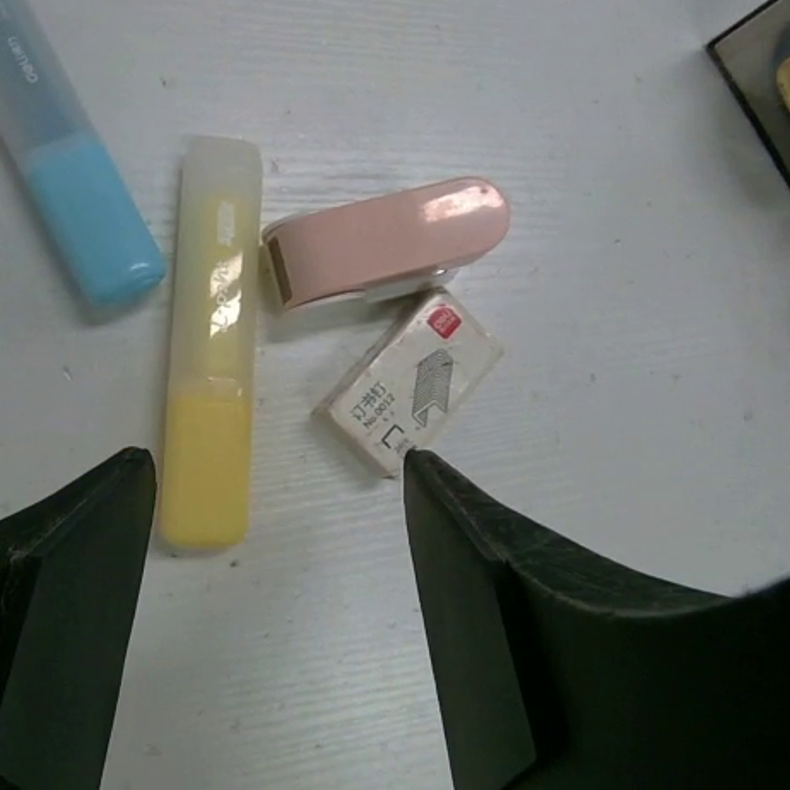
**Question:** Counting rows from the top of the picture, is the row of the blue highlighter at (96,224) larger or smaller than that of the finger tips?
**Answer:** Smaller.

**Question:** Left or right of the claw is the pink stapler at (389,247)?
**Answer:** Right.

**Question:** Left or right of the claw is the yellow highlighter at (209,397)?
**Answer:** Left.

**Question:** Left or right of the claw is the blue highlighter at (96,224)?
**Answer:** Left.

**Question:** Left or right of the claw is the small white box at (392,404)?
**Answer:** Right.

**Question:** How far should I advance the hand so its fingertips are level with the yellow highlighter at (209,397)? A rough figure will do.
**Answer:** Approx. 0.03 m.

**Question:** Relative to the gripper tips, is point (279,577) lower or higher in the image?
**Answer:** Lower.

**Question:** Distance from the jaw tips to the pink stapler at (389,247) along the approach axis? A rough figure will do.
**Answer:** Approx. 0.06 m.

